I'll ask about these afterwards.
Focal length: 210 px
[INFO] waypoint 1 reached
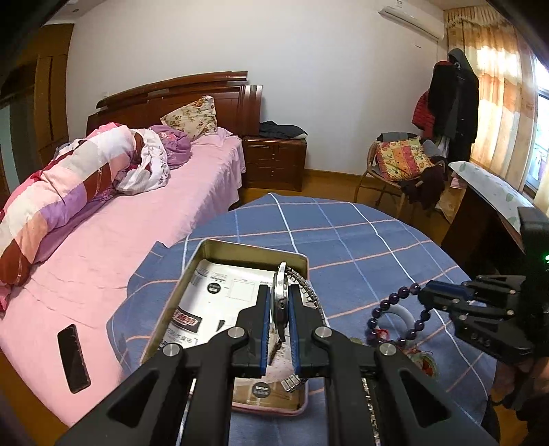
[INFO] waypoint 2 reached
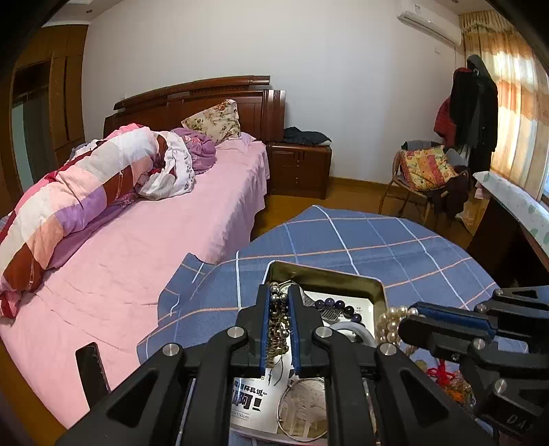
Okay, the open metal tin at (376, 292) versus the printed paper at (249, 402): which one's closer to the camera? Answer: the printed paper
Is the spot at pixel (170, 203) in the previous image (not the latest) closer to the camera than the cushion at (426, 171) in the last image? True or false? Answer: true
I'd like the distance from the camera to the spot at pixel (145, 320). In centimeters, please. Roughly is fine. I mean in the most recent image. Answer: 36 cm
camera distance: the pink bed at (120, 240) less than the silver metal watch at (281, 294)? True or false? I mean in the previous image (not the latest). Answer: false
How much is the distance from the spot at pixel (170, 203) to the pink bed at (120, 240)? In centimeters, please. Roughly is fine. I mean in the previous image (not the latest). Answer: 26 cm
